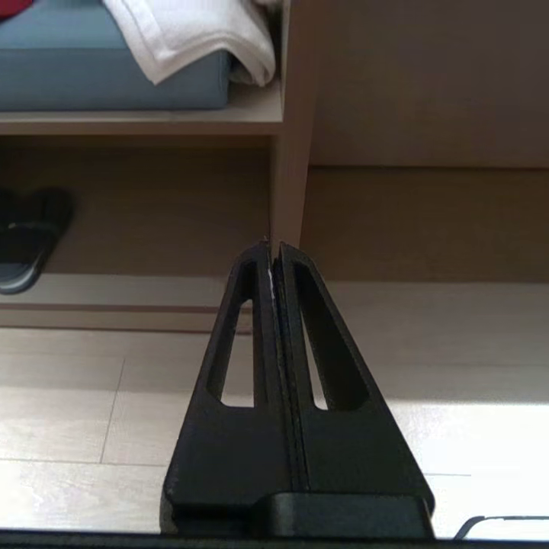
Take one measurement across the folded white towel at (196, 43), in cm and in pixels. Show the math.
Physical size ≈ 18.3 cm
Endpoints: (126, 43), (272, 43)
Apparent size = 272 − 126 = 146 px
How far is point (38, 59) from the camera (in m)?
0.592
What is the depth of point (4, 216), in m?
0.990
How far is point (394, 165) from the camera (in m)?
1.238
